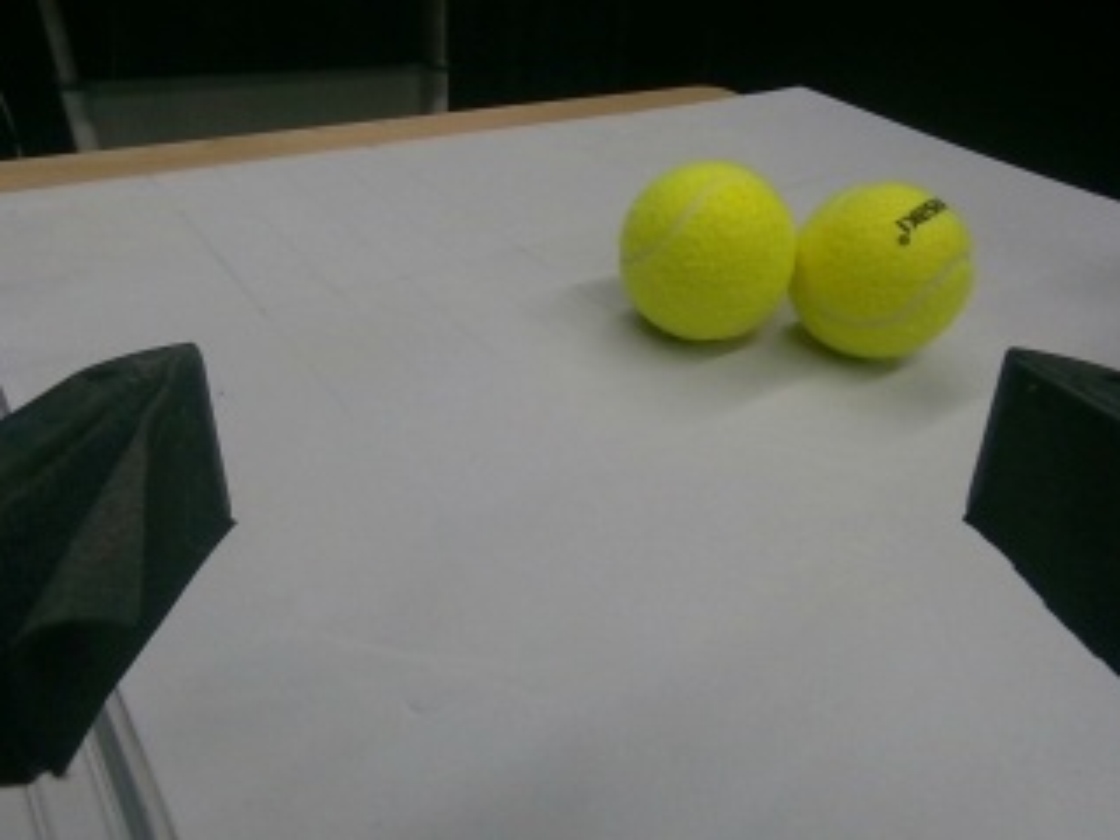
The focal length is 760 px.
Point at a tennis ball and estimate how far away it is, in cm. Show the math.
Position in the image: (708, 218)
Edge pixels: (707, 162), (707, 337)
Size in pixels = 337 − 162 = 175 px
Physical size ≈ 6.3 cm
Distance from the camera = focal length × physical size / size in pixels = 760 × 6.3 / 175 = 27.4 cm
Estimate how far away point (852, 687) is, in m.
0.183
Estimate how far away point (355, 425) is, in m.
0.241
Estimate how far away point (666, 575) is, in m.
0.205
